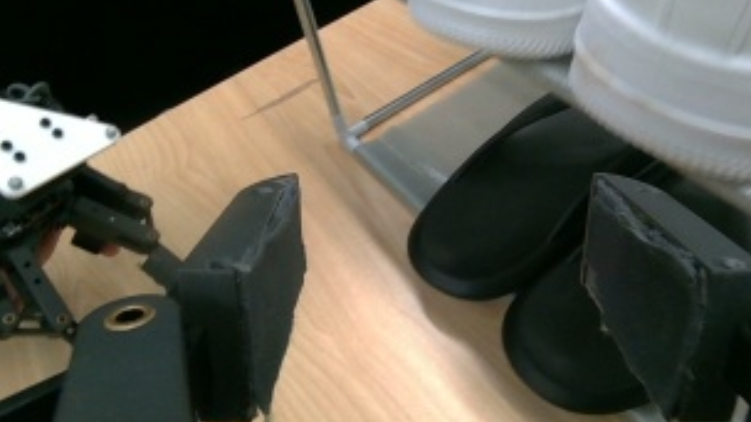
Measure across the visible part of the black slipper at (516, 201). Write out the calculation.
True span ~ 9.3 cm
Opposite edges: (469, 159), (569, 248)
Apparent span = sqrt((569 - 469)**2 + (248 - 159)**2) = 134 px
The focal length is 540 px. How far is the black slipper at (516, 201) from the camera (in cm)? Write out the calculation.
Depth = focal length * true span / apparent span = 540 * 9.3 / 134 = 37.5 cm
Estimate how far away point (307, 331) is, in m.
0.359
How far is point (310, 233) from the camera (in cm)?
41.3
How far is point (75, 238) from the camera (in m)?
0.327
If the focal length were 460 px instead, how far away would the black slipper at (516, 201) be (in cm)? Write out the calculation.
Depth = focal length * true span / apparent span = 460 * 9.3 / 134 = 31.9 cm
